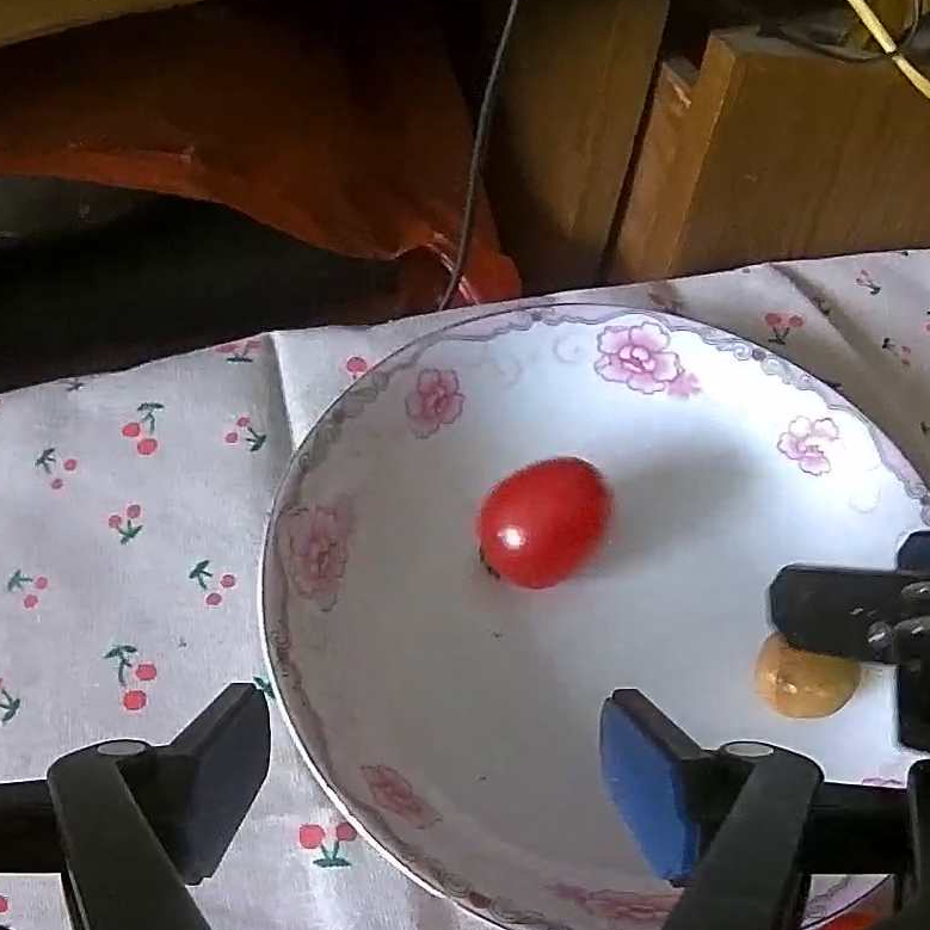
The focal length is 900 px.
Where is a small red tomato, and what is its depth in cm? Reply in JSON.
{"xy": [546, 517], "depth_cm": 21.6}
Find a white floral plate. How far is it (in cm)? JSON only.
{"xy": [439, 695], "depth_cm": 20.6}
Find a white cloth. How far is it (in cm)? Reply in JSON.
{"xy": [14, 581], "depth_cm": 22.5}
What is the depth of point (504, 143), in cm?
43.5
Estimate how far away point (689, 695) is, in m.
0.214
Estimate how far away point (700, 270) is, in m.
0.322
